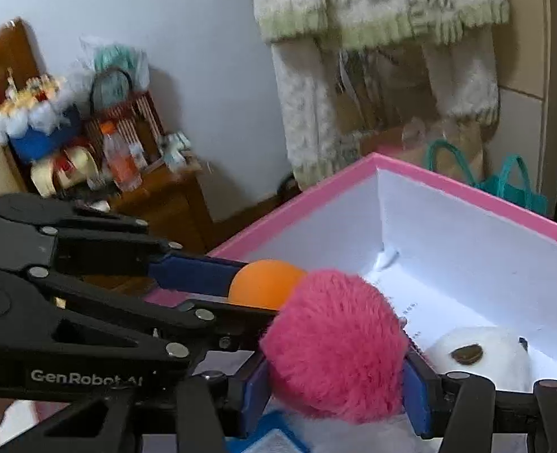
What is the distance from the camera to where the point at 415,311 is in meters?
0.31

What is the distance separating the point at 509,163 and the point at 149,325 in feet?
2.68

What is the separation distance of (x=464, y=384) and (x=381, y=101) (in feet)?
4.51

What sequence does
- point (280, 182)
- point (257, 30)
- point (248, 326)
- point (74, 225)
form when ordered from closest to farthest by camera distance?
point (248, 326) < point (74, 225) < point (257, 30) < point (280, 182)

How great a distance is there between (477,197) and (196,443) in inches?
9.22

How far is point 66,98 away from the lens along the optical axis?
0.97 metres

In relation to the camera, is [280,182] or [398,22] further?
[280,182]

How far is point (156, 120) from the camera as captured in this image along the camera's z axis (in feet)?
3.87

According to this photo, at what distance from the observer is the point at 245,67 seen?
54.02 inches

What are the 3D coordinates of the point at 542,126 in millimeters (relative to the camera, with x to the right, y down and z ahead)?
(670, -276, 918)

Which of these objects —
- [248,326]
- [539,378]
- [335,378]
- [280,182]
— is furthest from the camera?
[280,182]

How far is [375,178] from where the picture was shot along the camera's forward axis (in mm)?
318

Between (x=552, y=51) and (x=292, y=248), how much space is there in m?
0.93

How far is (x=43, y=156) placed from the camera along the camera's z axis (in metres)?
0.99

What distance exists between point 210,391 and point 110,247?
118mm

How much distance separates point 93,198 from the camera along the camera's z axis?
1.00m

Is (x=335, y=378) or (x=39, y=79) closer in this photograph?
(x=335, y=378)

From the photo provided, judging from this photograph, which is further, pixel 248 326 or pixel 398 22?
pixel 398 22

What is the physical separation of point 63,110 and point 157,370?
3.520ft

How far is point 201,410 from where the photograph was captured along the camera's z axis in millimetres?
81

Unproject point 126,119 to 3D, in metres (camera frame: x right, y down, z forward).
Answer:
(-0.419, -0.295, 1.075)

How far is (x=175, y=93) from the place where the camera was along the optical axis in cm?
130.8

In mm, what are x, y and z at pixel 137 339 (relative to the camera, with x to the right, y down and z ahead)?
(-43, 33, 120)
